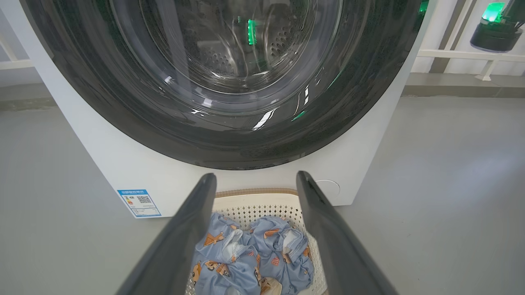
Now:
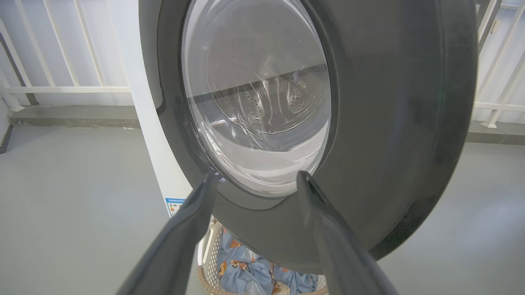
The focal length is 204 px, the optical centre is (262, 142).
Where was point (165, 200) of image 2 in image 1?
[118, 192]
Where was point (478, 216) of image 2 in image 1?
[480, 176]
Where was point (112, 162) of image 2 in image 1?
[64, 147]
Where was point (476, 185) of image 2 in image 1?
[475, 142]
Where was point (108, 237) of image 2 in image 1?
[59, 240]
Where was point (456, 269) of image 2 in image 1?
[465, 239]
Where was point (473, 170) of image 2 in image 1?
[470, 126]
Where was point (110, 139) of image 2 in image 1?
[62, 120]
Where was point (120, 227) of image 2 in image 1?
[74, 227]
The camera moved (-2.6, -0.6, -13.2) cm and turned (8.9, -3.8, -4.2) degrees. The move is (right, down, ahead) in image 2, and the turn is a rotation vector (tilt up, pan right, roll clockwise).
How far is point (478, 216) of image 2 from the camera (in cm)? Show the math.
Same point in image 1: (480, 176)
Lens distortion: too large to triangulate
Depth ~ 71.1 cm
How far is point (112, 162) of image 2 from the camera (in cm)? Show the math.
Same point in image 1: (64, 147)
Lens distortion: too large to triangulate
Depth ~ 96.8 cm
